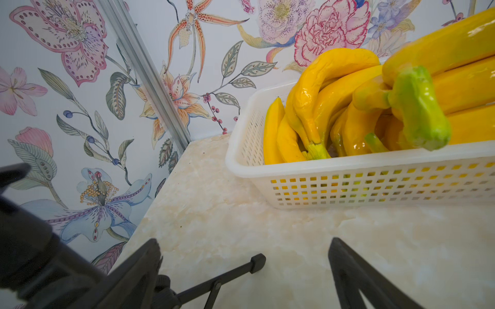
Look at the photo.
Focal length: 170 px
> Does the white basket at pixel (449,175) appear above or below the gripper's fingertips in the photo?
Above
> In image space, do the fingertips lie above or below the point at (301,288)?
Above
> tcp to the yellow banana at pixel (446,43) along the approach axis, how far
Approximately 9.7 cm
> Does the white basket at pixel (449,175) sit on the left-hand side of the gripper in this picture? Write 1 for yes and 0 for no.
0
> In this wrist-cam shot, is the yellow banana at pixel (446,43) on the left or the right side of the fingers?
Right
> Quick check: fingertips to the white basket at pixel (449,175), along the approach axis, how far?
Approximately 6.6 cm
